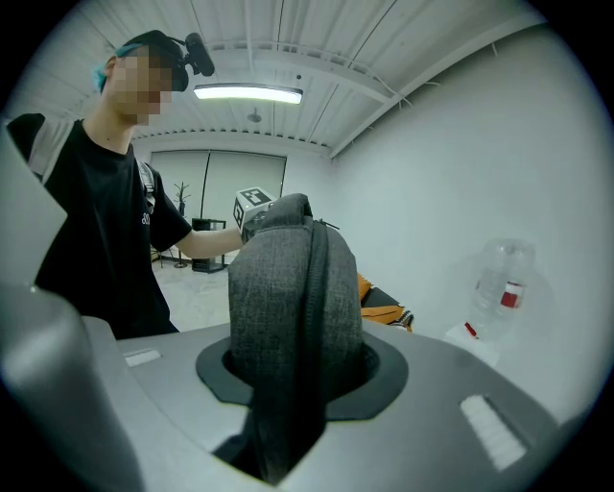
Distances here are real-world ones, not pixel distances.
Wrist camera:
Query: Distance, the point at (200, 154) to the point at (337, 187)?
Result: ~10.2 feet
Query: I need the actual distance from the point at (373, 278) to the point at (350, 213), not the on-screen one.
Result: ~3.6 feet
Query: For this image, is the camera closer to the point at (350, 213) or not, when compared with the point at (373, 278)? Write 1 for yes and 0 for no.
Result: 0
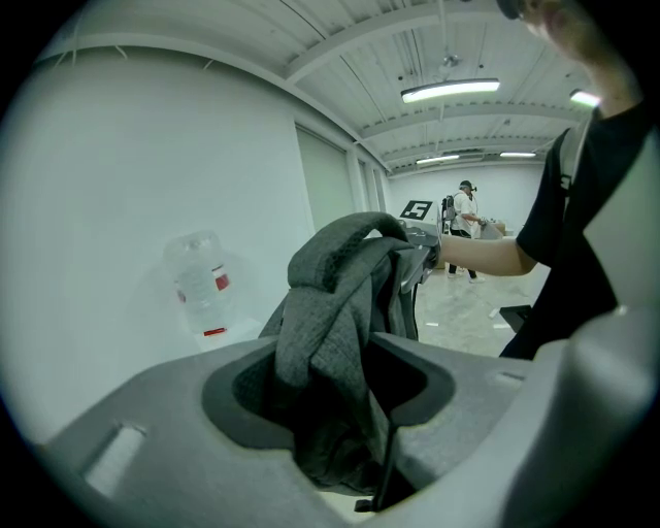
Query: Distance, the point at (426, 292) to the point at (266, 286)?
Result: ~7.6 feet
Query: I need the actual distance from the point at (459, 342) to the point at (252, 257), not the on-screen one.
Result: ~6.5 feet
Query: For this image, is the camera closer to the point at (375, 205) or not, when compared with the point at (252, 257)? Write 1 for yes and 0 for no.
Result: 0
